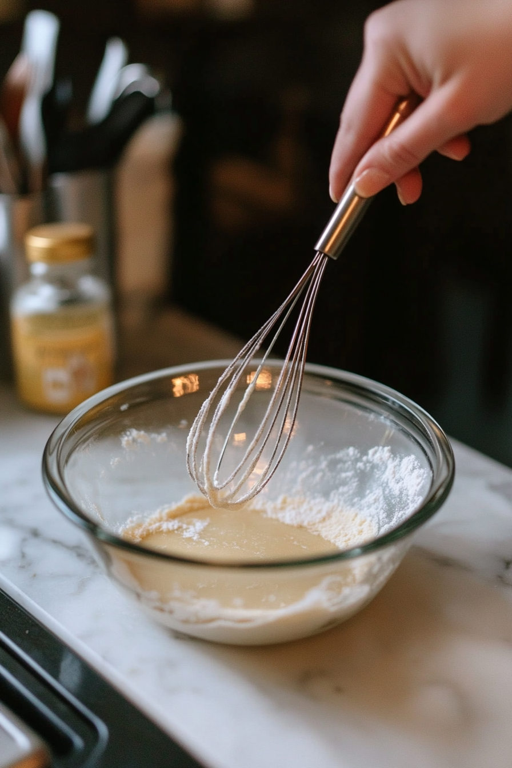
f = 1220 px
the glass mixing bowl @ (x=316, y=466) distance from viewpoint: 75 centimeters
estimated depth of the spot at (x=4, y=528): 73 centimeters
distance between the glass mixing bowl @ (x=316, y=466) and the glass jar @ (x=62, y=321): 21 centimeters
the whisk @ (x=257, y=379) depth: 74 centimeters
depth excess of the spot at (x=235, y=185) over the glass jar @ (x=62, y=321): 13 centimeters
the gold jar lid @ (x=59, y=243) depth: 81 centimeters
